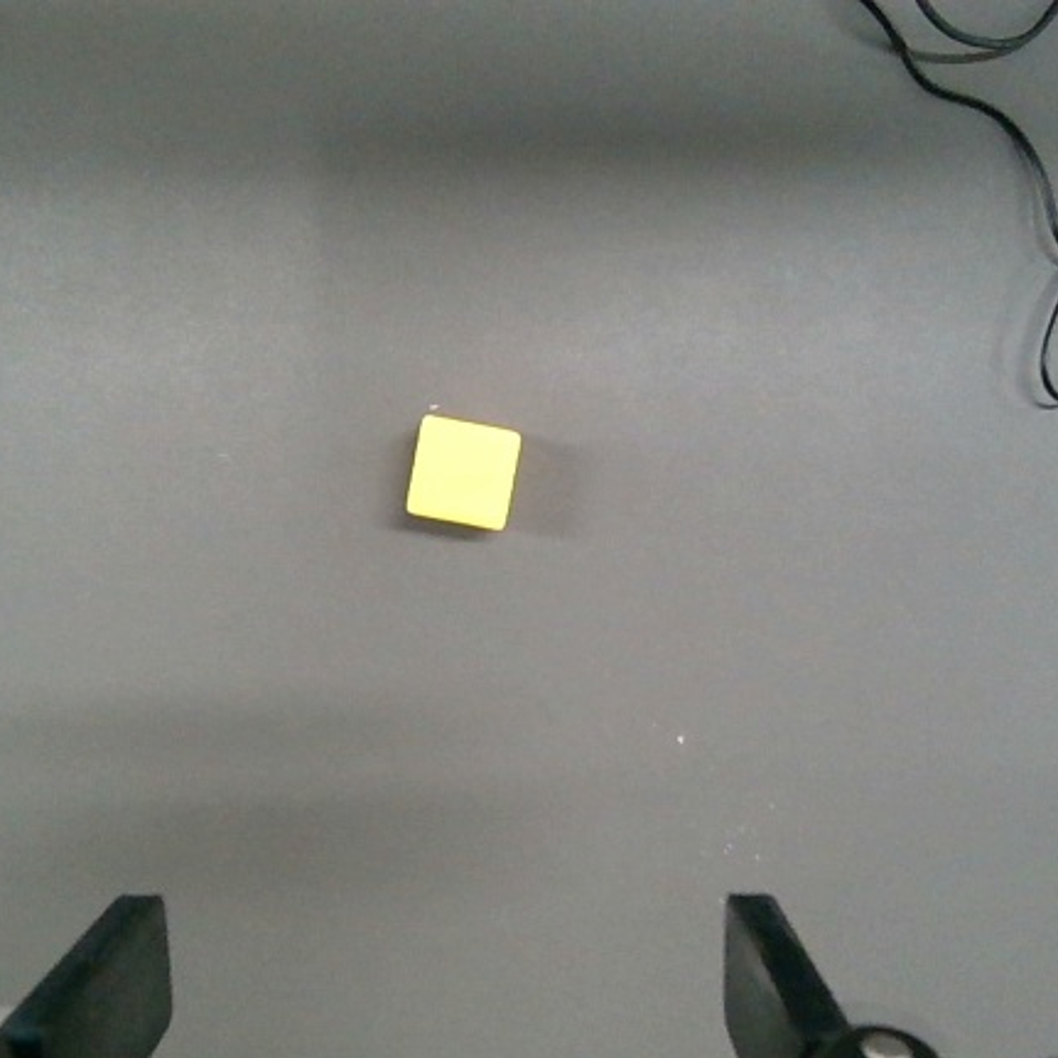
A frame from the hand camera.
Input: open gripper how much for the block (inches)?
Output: approximately 2.0 inches
